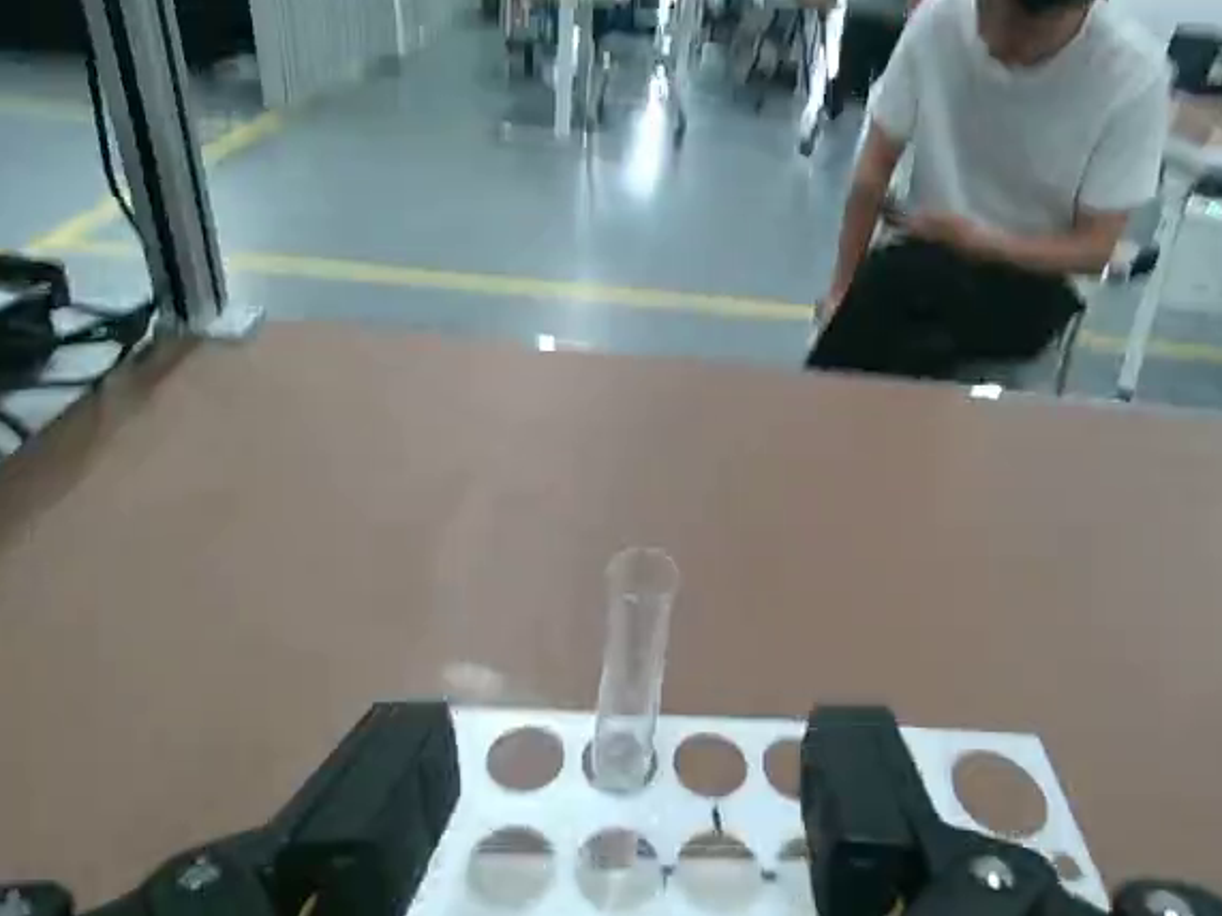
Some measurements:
(1) What depth would a depth sensor at the camera report for the test tube in cm? Just the number.
Solution: 21.7
(2) Need to know the nearer one: the white shirt or the rack.
Solution: rack
(3) Judging by the image, how wide do you think the test tube is in cm? Just the number.
Solution: 1.7
